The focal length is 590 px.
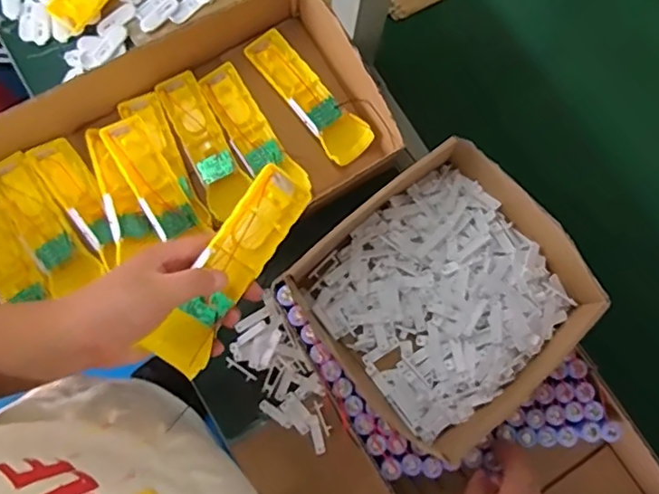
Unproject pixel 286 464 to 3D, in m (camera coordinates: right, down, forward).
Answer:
(-0.041, 0.211, 0.577)

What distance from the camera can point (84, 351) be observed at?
39.2 centimetres

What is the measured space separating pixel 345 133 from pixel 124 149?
0.722 feet

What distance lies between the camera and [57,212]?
1.976ft

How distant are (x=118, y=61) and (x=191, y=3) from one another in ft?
0.467

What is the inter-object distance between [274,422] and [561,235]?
321 mm

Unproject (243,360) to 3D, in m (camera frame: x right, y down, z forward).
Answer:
(-0.085, 0.113, 0.592)

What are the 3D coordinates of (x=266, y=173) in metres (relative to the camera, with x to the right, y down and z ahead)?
(-0.047, -0.055, 0.446)

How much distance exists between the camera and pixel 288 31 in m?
0.668

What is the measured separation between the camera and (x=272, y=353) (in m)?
0.590

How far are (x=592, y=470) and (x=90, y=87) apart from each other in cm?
61.7

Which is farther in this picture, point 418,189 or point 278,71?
point 278,71

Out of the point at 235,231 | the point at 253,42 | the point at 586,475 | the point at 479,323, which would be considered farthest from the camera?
the point at 253,42

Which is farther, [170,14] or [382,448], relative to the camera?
[170,14]

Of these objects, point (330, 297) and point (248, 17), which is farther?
point (248, 17)

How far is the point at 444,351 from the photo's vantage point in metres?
0.513

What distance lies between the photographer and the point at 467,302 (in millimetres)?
518

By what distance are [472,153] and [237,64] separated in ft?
0.936

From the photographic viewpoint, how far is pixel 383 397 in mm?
508

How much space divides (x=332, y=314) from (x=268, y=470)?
179 millimetres

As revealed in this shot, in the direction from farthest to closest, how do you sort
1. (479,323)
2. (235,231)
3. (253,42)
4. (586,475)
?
(253,42)
(586,475)
(479,323)
(235,231)

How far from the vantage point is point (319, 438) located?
577mm

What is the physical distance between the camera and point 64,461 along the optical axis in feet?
0.928
